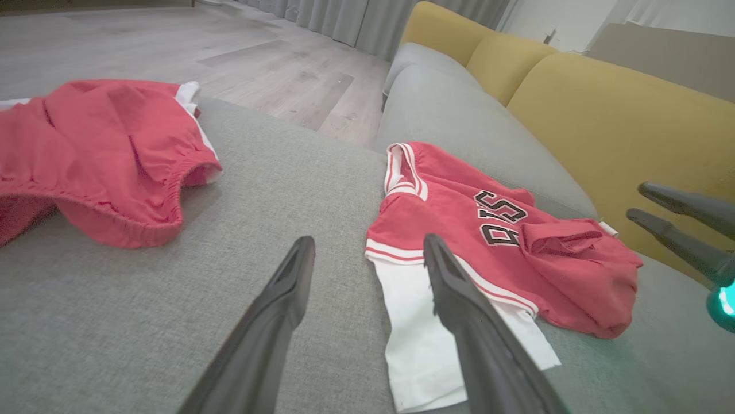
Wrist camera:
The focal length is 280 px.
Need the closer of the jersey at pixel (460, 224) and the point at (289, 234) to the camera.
Pretty sure it's the point at (289, 234).
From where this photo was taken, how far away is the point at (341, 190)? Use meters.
Roughly 0.302m.
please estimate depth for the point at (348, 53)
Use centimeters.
I'd estimate 291.9cm.
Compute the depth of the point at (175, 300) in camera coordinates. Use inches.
The camera is 6.5in from the point at (175, 300).
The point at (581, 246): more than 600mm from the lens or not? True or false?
False
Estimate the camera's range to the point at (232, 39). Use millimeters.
It's 1914mm away.
